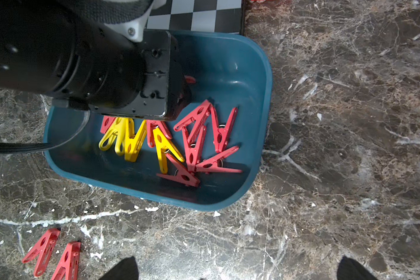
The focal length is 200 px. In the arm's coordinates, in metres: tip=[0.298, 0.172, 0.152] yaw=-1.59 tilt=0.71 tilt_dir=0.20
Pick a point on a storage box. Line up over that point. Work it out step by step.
Storage box: at (265, 97)
Spot straight below the gripper: (259, 228)
Error right in the image ≈ 0.013 m
Error up in the image ≈ 0.115 m
Image right, in the arm's axes = (cos(yaw), sin(yaw)) = (cos(-1.59), sin(-1.59)) = (-0.019, -1.000)
Image up, in the arm's axes = (-sin(yaw), cos(yaw)) = (1.000, -0.019)
Move = error right · image right + error up · image up = 0.013 · (-0.019, -1.000) + 0.115 · (1.000, -0.019) = (0.115, -0.015) m
New position = tip + move = (0.298, 0.172) + (0.115, -0.015) = (0.413, 0.157) m
Distance to move = √(0.115² + (-0.015)²) = 0.116 m
Lined up before the move (within 0.02 m)? 0.116 ≥ 0.02, so no
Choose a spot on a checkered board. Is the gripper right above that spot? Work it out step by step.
Checkered board: at (200, 0)
Spot straight below the gripper: (259, 228)
Error right in the image ≈ -0.069 m
Error up in the image ≈ 0.266 m
Image right, in the arm's axes = (cos(yaw), sin(yaw)) = (cos(-1.59), sin(-1.59)) = (-0.019, -1.000)
Image up, in the arm's axes = (-sin(yaw), cos(yaw)) = (1.000, -0.019)
Move = error right · image right + error up · image up = -0.069 · (-0.019, -1.000) + 0.266 · (1.000, -0.019) = (0.267, 0.064) m
New position = tip + move = (0.298, 0.172) + (0.267, 0.064) = (0.565, 0.236) m
Distance to move = √(0.267² + 0.064²) = 0.275 m
Lined up (within 0.02 m)? 0.275 ≥ 0.02, so no
